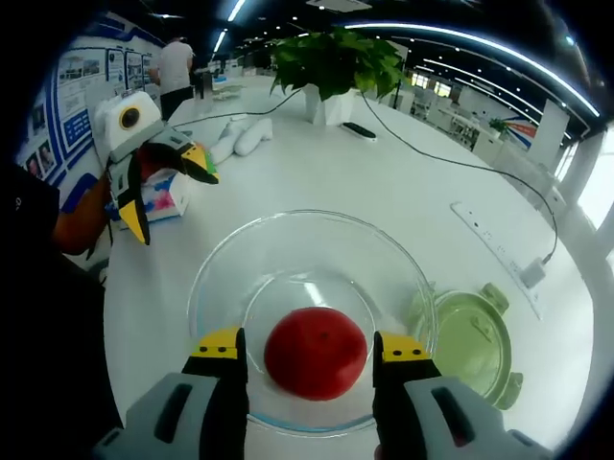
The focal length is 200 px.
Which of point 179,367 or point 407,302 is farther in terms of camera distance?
point 407,302

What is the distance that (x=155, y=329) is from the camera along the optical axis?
138 millimetres

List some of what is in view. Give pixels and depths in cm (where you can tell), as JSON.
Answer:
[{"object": "potted plant", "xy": [336, 57]}, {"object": "colourful pack", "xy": [171, 196], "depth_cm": 20.6}, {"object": "red tomato", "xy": [315, 353], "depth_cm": 10.6}, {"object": "green lid", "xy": [470, 340], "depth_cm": 15.3}, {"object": "clear glass container", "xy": [216, 273]}, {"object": "phone", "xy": [360, 129], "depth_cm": 50.2}]

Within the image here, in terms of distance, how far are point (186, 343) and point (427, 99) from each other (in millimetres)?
5416

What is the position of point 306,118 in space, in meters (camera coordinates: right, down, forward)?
(-0.036, -0.372, 0.562)

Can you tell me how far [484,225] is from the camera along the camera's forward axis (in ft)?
0.990

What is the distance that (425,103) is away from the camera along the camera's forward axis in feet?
11.629

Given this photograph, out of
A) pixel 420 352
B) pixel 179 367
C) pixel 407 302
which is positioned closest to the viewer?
pixel 420 352

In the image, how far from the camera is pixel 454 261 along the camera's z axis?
235 mm

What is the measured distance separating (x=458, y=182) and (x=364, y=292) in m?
0.415

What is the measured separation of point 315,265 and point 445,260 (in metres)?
0.177

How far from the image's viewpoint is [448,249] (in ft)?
0.816

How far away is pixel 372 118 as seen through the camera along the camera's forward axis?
690mm

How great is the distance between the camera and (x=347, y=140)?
18.41 inches

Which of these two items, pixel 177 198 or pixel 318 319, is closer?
pixel 318 319

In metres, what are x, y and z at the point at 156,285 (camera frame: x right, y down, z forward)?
(-0.180, 0.055, 0.170)

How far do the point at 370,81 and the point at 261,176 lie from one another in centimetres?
33.4

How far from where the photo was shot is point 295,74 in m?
0.378
